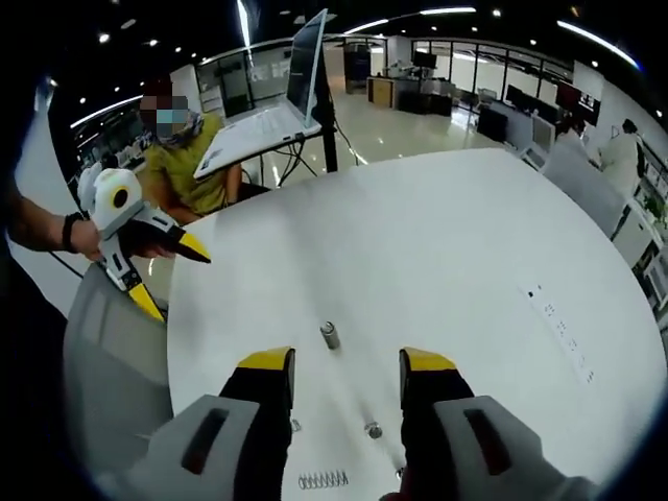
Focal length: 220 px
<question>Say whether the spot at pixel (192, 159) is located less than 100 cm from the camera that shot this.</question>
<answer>yes</answer>
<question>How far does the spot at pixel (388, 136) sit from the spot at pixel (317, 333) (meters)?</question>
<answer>about 3.062 m</answer>
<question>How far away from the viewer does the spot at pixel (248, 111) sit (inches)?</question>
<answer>about 171.3 in</answer>
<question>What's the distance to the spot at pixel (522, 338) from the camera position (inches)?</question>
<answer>about 8.9 in</answer>
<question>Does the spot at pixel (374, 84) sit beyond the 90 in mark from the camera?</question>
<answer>yes</answer>
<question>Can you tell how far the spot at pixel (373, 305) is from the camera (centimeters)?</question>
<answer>about 29.3 cm</answer>
